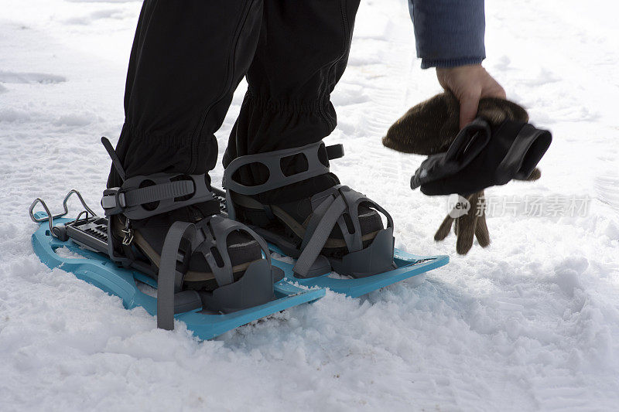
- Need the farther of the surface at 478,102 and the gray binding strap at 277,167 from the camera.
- The gray binding strap at 277,167.
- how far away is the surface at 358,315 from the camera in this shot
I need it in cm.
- 112.9 centimeters.
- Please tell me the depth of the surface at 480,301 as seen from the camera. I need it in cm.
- 117.5 centimeters.
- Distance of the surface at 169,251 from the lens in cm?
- 107.6 centimeters.
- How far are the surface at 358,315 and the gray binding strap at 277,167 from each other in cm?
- 25.8 centimeters.
